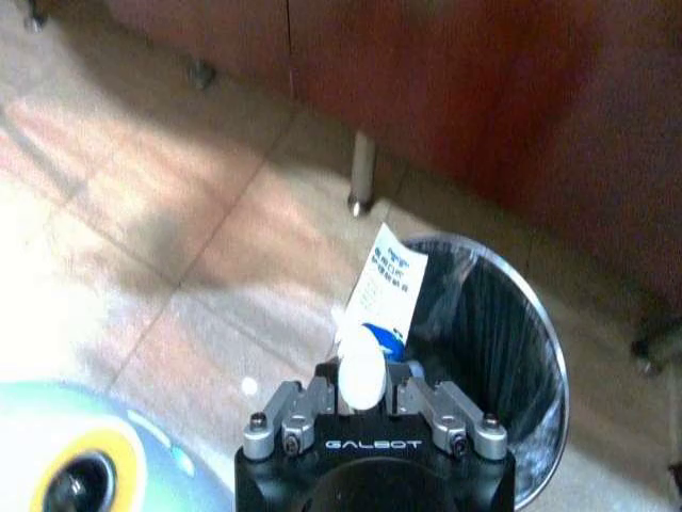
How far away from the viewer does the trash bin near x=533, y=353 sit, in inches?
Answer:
Maybe 15.9 inches.
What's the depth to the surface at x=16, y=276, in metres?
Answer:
About 0.709 metres from the camera.
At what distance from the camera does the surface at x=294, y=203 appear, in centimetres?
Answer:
Roughly 82.0 centimetres from the viewpoint.
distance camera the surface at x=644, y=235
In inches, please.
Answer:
Depth: 18.9 inches.
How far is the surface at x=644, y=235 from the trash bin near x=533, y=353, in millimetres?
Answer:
roughly 239 millimetres
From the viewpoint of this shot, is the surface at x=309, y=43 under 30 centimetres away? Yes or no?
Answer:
No.
